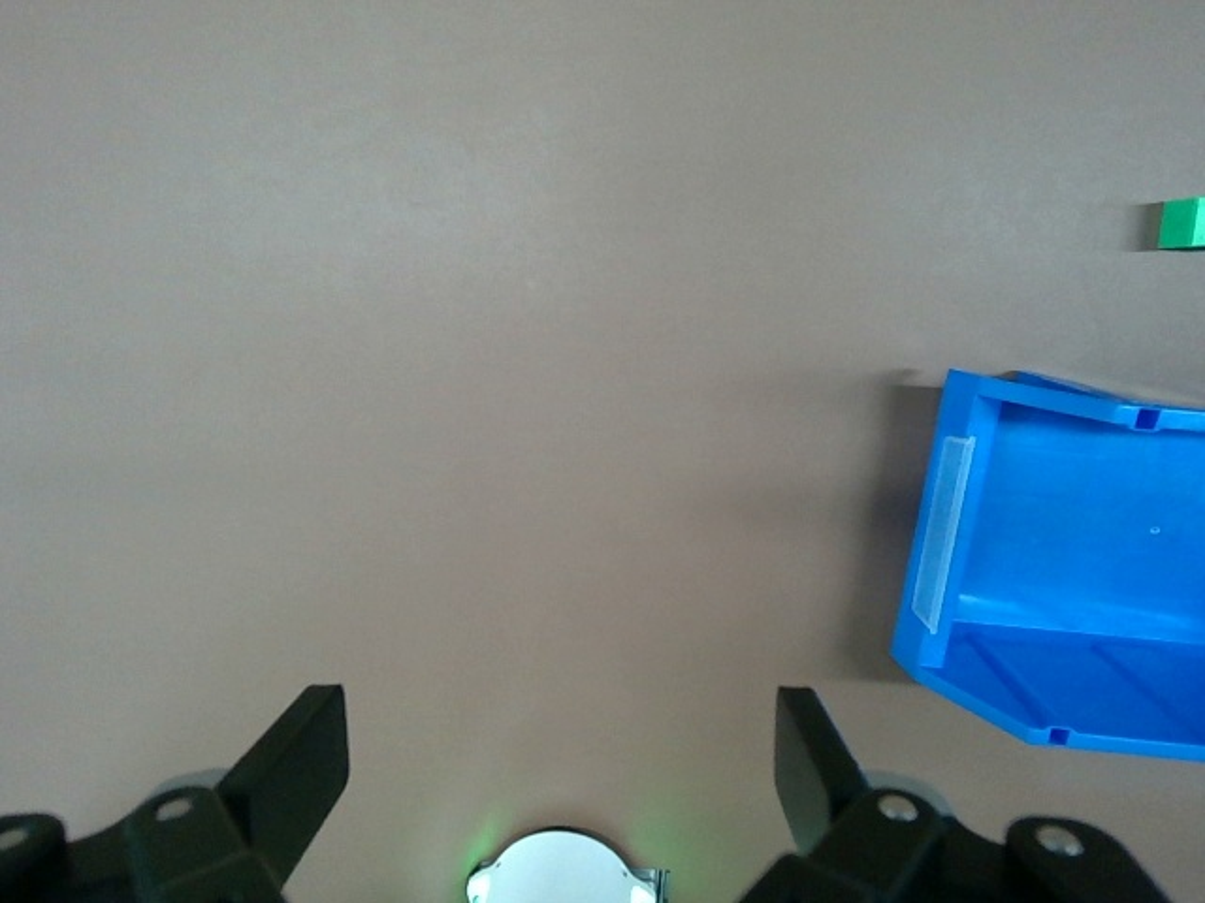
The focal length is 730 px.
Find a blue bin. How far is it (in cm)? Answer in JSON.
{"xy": [1051, 612], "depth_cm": 58.7}
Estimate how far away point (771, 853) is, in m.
0.67
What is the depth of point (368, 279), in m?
0.57
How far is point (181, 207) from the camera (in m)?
0.57
